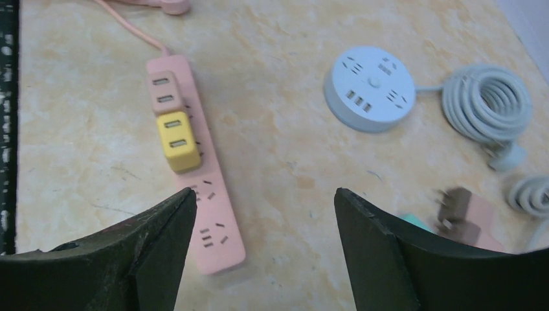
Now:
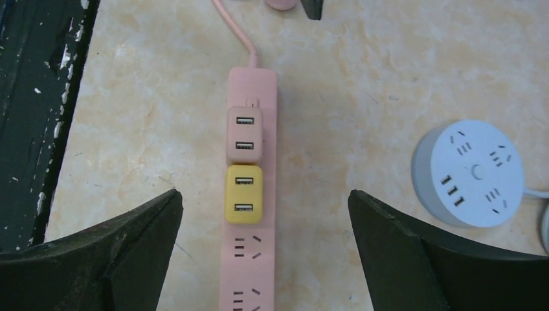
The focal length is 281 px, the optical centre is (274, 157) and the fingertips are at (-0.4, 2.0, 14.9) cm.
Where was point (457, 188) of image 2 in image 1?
[361, 98]
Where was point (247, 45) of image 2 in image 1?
[158, 45]
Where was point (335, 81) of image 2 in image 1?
[241, 54]
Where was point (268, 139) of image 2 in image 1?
[194, 105]
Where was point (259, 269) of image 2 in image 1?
[216, 207]
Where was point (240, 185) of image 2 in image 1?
[170, 128]
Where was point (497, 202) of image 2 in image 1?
[398, 100]
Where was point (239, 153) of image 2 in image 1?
[162, 105]
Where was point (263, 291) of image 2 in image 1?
[227, 223]
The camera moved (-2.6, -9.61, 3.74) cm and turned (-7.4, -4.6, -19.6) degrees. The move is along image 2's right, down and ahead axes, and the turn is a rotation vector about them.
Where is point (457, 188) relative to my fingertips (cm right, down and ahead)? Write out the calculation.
Match in image 1: (361, 98)
Lens distortion: small
Without the rotation = (361, 98) rotated by (7.4, 4.6, 19.6) degrees = (411, 96)
Shift in y = 96 − 188 = -92 px
Pixels from centre = 96 − 157 = -61 px
Depth = (focal length × move down − pixels from centre × move ahead) ÷ shift = (281 × (-9.61) − (-61) × 3.74) ÷ (-92) = (-2700.41 − (-228.14)) ÷ (-92) = -2472.27 ÷ (-92) = 26.9 cm
Right of the camera ≈ 17.7 cm
Down from the camera ≈ 3.0 cm
Offset = (right, down, depth) − fingertips = (17.7, 3.0, 26.9) − (-0.4, 2.0, 14.9) = (18.1, 1.0, 12.0) cm
Between the fingers? no
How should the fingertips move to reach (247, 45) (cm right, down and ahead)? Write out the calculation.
Match in image 1: (158, 45)
Lens distortion: small
Without the rotation = (158, 45) rotated by (7.4, 4.6, 19.6) degrees = (228, -27)
Shift in y = -27 − 45 = -72 px
Pixels from centre = -27 − 157 = -184 px
Depth = (focal length × move down − pixels from centre × move ahead) ÷ shift = (281 × (-9.61) − (-184) × 3.74) ÷ (-72) = (-2700.41 − (-688.16)) ÷ (-72) = -2012.25 ÷ (-72) = 27.9 cm
Right of the camera = (x − centre x) × depth ÷ focal length = (247 − 274) × 27.9 ÷ 281 = -2.7 cm
Down from the camera = (y − centre y) × depth ÷ focal length = (45 − 157) × 27.9 ÷ 281 = -11.1 cm
Offset = (right, down, depth) − fingertips = (-2.7, -11.1, 27.9) − (-0.4, 2.0, 14.9) = (-2.3, -13.1, 13.0) cm
Between the fingers? no
